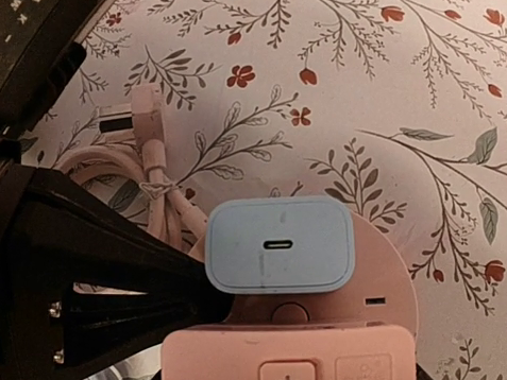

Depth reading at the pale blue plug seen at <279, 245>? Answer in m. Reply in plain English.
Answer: The camera is 0.100 metres from the pale blue plug seen at <279, 245>.
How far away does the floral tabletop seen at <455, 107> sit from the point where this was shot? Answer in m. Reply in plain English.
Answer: That's 0.174 metres.
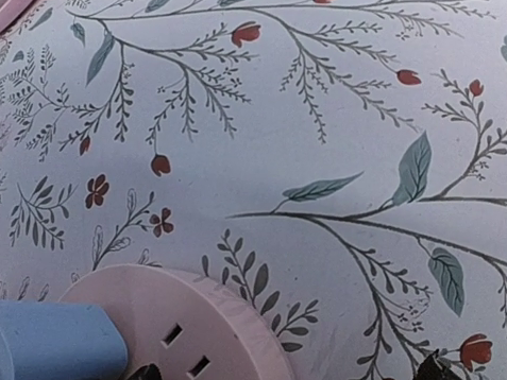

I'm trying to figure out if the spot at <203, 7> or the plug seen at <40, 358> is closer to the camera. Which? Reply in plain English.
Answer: The plug seen at <40, 358> is closest.
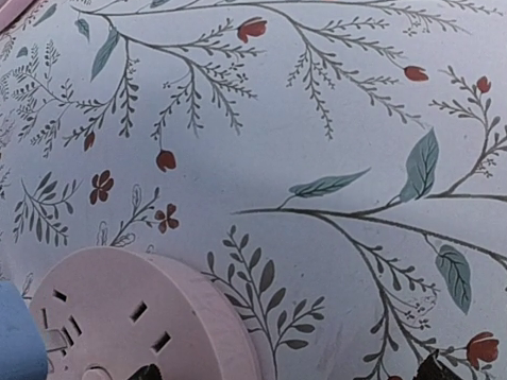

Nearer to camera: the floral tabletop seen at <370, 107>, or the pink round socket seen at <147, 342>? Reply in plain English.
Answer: the pink round socket
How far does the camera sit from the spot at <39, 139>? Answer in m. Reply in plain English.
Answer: Estimated at 0.201 metres.
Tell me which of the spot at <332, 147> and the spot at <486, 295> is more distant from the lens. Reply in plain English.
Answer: My answer is the spot at <332, 147>.
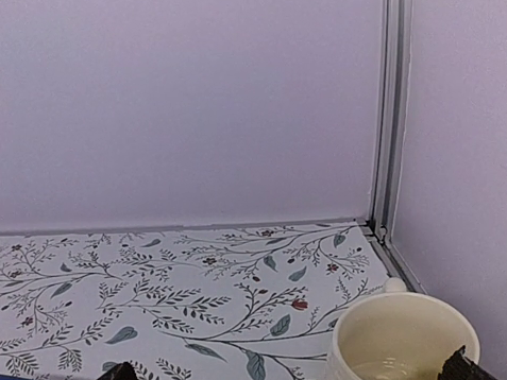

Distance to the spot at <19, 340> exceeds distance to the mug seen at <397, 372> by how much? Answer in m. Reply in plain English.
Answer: It's 0.051 metres deeper.
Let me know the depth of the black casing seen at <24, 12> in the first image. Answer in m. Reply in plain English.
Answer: I'd say 0.059 metres.
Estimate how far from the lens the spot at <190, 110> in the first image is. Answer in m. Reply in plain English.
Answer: I'd say 0.205 metres.
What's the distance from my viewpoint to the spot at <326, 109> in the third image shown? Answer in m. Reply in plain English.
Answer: That's 0.136 metres.
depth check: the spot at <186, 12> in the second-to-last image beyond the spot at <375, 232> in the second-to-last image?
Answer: Yes.
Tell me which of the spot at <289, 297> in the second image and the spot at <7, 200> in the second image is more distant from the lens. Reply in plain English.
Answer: My answer is the spot at <7, 200> in the second image.
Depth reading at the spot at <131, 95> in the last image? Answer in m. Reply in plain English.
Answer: It's about 0.446 metres away.
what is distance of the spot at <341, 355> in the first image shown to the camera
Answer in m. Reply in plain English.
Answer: Roughly 0.071 metres from the viewpoint.
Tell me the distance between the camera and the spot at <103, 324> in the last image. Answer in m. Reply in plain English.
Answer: Depth: 0.320 metres.
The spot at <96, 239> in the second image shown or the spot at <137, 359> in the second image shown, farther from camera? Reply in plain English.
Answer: That would be the spot at <96, 239> in the second image shown.
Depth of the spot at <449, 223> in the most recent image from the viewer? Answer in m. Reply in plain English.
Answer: About 0.350 metres from the camera.
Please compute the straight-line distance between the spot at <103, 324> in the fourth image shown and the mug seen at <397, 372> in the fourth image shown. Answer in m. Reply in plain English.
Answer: Best guess: 0.270 metres.
